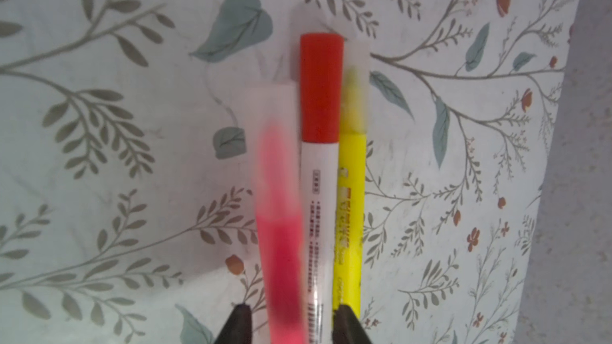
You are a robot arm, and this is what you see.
Tell me whether the translucent pen cap at pixel <353, 119> is left or right of the end effector.
=> Right, as far as I can tell.
Determine if the end effector, advanced 7.8 centimeters along its pointing direction, would still be short of the translucent pen cap at pixel <353, 119>. (Y/N)
=> N
How far vertically does the translucent pen cap at pixel <353, 119> sit from the gripper's forward line, in the gripper's own frame?
=> Just 5.3 centimeters up.
